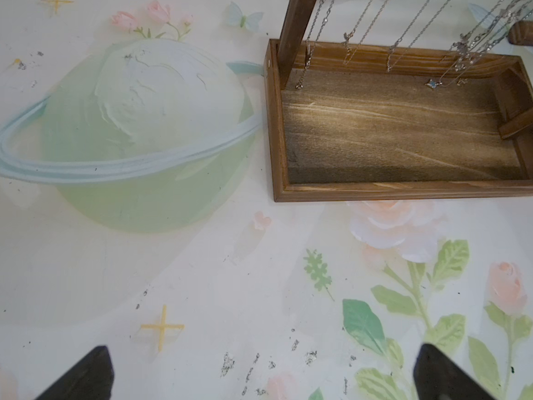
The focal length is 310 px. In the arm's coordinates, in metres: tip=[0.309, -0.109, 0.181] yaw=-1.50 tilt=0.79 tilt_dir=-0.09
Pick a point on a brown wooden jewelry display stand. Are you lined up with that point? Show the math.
Brown wooden jewelry display stand: at (370, 136)
Spot straight below the gripper: (235, 319)
Gap right in the image ≈ 0.142 m
Gap up in the image ≈ 0.171 m
Image right, in the arm's axes = (cos(yaw), sin(yaw)) = (cos(-1.50), sin(-1.50)) = (0.071, -0.997)
Image up, in the arm's axes = (-sin(yaw), cos(yaw)) = (0.997, 0.071)
Move = gap right × image right + gap up × image up = 0.142 × (0.071, -0.997) + 0.171 × (0.997, 0.071) = (0.181, -0.129) m
Goal = tip + move = (0.309, -0.109) + (0.181, -0.129) = (0.490, -0.238) m
Distance to move = √(0.181² + (-0.129)²) = 0.222 m
Lined up (within 0.02 m)? 0.222 ≥ 0.02, so no
